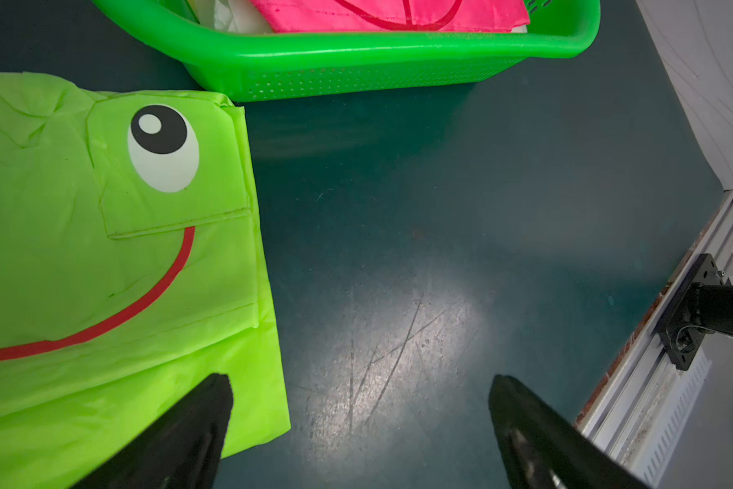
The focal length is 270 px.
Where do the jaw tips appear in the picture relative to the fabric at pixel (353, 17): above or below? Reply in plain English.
The jaw tips appear below the fabric at pixel (353, 17) in the picture.
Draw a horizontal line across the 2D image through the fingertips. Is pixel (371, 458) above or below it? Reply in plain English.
In the 2D image, pixel (371, 458) is below the fingertips.
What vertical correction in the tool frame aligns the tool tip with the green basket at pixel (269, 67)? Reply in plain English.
The up/down move of the end effector in its own frame that lines it up with the green basket at pixel (269, 67) is 9.8cm up.
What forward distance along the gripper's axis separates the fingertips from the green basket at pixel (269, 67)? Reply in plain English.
The approach depth from the fingertips to the green basket at pixel (269, 67) is about 8.8cm.
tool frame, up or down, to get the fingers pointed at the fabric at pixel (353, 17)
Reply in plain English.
In the end effector's frame, the vertical direction toward the fabric at pixel (353, 17) is up.
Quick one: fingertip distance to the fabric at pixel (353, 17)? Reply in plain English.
The distance separating the fabric at pixel (353, 17) from the fingertips is 19.5cm.
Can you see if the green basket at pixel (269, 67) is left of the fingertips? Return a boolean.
true
